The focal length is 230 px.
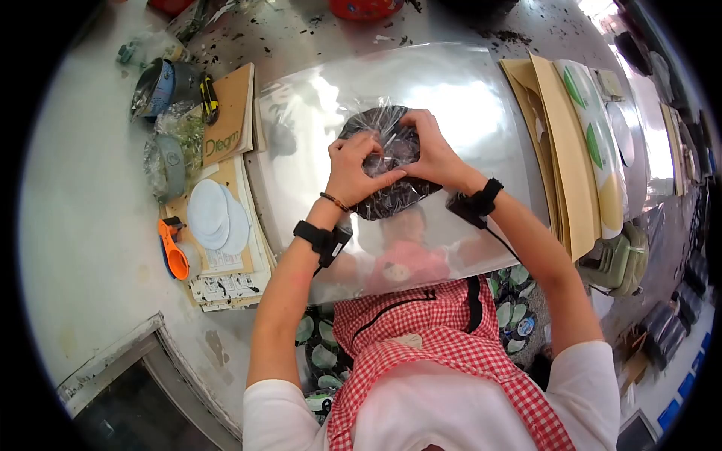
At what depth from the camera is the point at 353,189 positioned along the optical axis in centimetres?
33.2

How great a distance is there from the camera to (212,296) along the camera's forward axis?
468 mm

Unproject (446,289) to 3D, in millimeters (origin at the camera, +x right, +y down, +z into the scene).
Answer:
(150, 112, 438)

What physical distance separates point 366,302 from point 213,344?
482 millimetres

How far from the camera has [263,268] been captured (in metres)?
0.429

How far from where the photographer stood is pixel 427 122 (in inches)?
11.86

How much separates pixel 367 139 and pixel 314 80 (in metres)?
0.183

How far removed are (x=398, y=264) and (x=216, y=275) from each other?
44.4 centimetres

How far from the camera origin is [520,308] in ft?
3.409

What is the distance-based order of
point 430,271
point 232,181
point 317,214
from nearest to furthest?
point 317,214 → point 232,181 → point 430,271

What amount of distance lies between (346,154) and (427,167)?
120 mm

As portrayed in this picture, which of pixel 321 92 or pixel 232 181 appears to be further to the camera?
pixel 232 181

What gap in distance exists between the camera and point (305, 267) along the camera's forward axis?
307 millimetres

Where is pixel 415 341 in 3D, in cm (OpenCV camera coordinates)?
(6.1, 15.2, 29.5)

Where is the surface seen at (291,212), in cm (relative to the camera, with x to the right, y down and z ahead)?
(-15.2, -4.0, 42.1)

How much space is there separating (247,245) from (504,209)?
0.458 m

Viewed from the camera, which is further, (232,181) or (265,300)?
(232,181)

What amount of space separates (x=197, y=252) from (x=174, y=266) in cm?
8.2

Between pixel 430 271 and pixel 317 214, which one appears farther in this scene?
pixel 430 271

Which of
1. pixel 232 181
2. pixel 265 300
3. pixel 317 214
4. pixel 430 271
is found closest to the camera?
pixel 265 300

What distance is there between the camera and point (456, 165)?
30.5 cm

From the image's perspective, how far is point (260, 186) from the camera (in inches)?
16.17

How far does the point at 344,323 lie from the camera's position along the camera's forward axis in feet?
1.671
